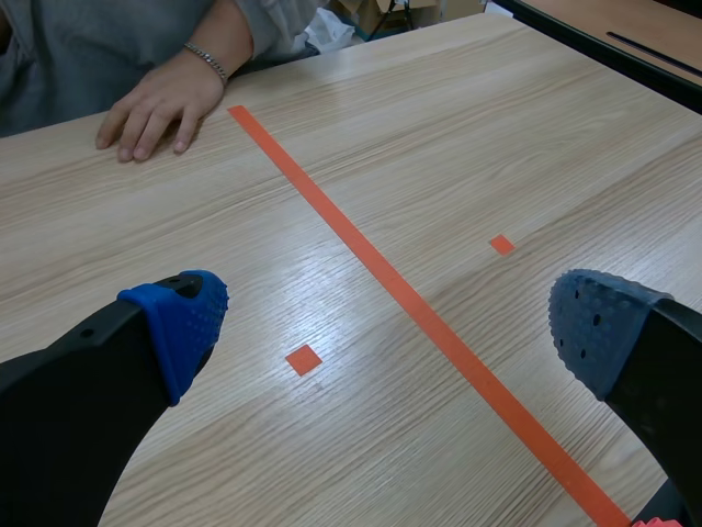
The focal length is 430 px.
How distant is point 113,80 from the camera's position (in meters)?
0.533

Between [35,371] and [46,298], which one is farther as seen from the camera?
[46,298]

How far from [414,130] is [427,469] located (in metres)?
0.376

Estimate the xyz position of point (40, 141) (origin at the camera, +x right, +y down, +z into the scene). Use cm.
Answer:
(-33.0, -13.8, 44.7)

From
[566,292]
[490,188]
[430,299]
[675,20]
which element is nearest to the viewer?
[566,292]

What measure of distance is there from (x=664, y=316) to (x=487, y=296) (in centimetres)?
29.8

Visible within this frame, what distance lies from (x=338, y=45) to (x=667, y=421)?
2.295 ft

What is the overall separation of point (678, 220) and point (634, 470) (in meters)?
0.289

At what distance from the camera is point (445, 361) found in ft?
1.076

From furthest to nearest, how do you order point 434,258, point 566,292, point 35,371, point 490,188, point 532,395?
point 490,188 > point 434,258 > point 532,395 > point 566,292 > point 35,371

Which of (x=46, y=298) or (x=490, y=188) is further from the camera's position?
(x=490, y=188)

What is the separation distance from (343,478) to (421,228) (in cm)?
23.2

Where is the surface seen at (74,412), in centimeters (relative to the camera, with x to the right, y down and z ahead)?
(-4.4, 2.2, 6.8)

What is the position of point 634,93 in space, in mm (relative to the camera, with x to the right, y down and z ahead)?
(396, -253, 604)

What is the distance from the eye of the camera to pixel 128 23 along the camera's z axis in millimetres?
500

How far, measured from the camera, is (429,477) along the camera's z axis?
0.277 meters

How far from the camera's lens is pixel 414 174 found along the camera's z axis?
1.510 ft

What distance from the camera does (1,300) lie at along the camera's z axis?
1.087ft

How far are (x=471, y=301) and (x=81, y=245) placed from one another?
33.8cm

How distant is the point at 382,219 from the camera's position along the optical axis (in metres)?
0.416

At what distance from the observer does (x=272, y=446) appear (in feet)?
0.923

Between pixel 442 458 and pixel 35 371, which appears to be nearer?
pixel 35 371

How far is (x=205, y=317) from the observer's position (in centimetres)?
10.0
